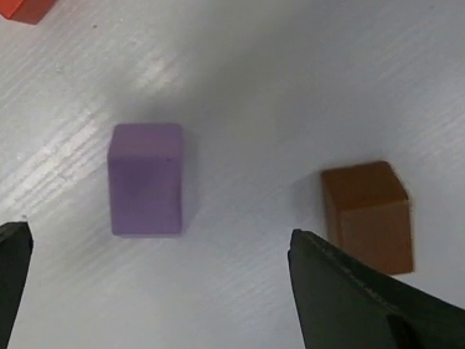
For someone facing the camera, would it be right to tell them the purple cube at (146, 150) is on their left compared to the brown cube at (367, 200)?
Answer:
no
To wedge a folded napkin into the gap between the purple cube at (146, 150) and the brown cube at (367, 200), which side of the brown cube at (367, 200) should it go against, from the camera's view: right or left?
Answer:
left
